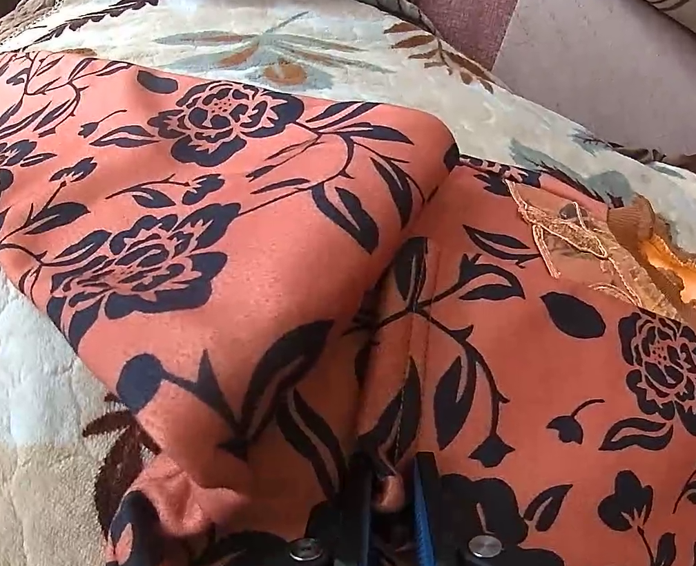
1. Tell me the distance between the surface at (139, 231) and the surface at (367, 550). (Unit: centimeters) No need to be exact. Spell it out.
Thirteen centimetres.
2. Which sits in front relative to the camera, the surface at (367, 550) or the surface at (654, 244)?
The surface at (367, 550).
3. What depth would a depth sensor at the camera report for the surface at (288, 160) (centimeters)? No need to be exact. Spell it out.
Fifteen centimetres.
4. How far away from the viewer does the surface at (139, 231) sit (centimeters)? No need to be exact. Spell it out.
Fourteen centimetres.
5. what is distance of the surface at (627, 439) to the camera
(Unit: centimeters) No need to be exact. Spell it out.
Thirteen centimetres.
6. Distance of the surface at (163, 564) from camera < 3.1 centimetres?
No.
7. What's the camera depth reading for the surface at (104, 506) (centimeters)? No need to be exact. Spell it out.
Nine centimetres.
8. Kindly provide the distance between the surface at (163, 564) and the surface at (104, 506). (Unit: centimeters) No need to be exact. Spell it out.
Three centimetres.
